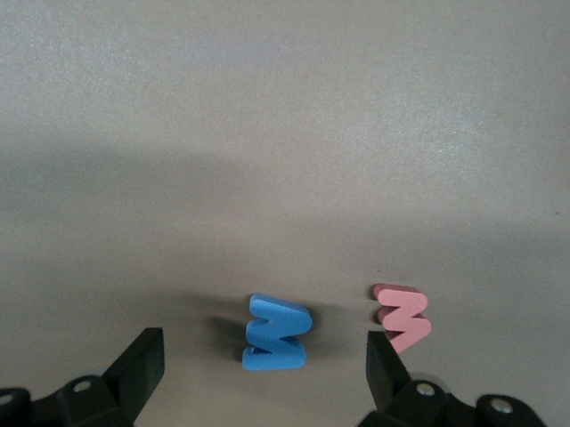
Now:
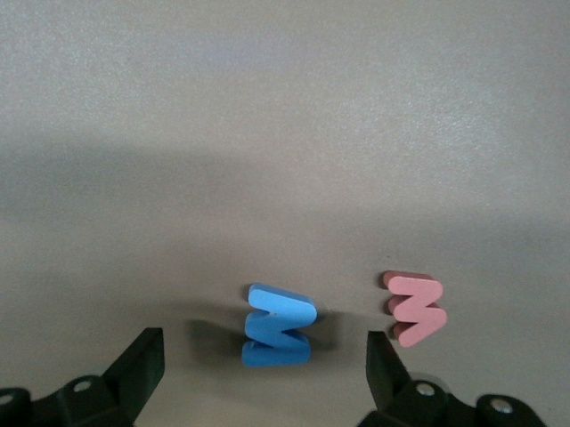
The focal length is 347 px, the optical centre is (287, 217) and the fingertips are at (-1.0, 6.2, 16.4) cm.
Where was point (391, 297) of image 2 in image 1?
[380, 308]
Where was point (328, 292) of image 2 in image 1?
[322, 302]
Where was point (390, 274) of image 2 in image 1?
[380, 287]
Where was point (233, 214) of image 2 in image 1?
[231, 221]
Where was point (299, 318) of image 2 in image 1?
[296, 326]
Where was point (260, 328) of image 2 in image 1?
[259, 335]
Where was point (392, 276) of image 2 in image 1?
[381, 288]
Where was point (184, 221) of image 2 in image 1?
[182, 225]
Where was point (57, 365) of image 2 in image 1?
[57, 363]
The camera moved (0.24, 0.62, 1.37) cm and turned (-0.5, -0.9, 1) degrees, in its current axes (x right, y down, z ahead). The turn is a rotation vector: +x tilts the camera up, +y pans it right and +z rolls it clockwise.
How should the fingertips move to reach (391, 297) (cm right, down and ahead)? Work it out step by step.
In image 1: (380, 308)
Lens distortion: small
Without the rotation = (380, 308) rotated by (0.5, 0.9, -1) degrees = (387, 303)
Parallax in y = 303 − 297 = 6 px, too small to triangulate
Depth by eye ≈ 16.2 cm
Right of the camera = (x − centre x) × depth / focal length = (391 − 287) × 16.2 / 347 = 4.9 cm
Down from the camera = (y − centre y) × depth / focal length = (297 − 217) × 16.2 / 347 = 3.7 cm
Offset = (right, down, depth) − fingertips = (4.9, 3.7, 16.2) − (-1.0, 6.2, 16.4) = (5.9, -2.5, -0.2) cm
Between the fingers? no
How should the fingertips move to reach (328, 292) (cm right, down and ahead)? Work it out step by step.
In image 1: (322, 302)
Lens distortion: small
Without the rotation = (322, 302) rotated by (0.5, 0.9, -1) degrees = (329, 298)
Parallax in y = 298 − 292 = 6 px, too small to triangulate
Depth by eye ≈ 16.1 cm
Right of the camera = (x − centre x) × depth / focal length = (328 − 287) × 16.1 / 347 = 1.9 cm
Down from the camera = (y − centre y) × depth / focal length = (292 − 217) × 16.1 / 347 = 3.5 cm
Offset = (right, down, depth) − fingertips = (1.9, 3.5, 16.1) − (-1.0, 6.2, 16.4) = (2.9, -2.7, -0.3) cm
Between the fingers? no
